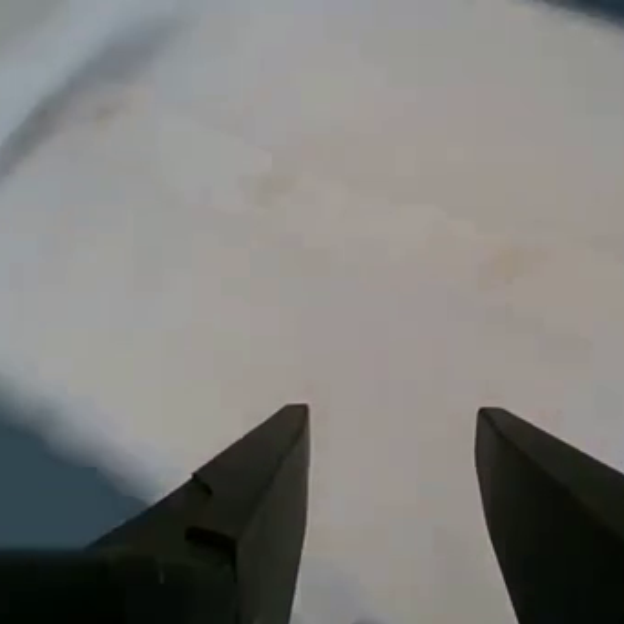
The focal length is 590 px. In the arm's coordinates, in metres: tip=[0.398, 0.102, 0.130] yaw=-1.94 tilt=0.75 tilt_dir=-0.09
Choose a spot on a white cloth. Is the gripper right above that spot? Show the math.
White cloth: pixel (393, 210)
Spot straight below the gripper: (438, 492)
Offset right in the picture ≈ -0.013 m
Offset up in the picture ≈ 0.118 m
Picture right, in the arm's axes = (cos(yaw), sin(yaw)) = (cos(-1.94), sin(-1.94)) = (-0.361, -0.933)
Picture up, in the arm's axes = (-sin(yaw), cos(yaw)) = (0.933, -0.361)
Move = offset right × picture right + offset up × picture up = -0.013 × (-0.361, -0.933) + 0.118 × (0.933, -0.361) = (0.115, -0.030) m
Target = tip + move = (0.398, 0.102) + (0.115, -0.030) = (0.513, 0.072) m
Length of the move = √(0.115² + (-0.030)²) = 0.119 m
Lined up (within 0.02 m)? 0.119 ≥ 0.02, so no
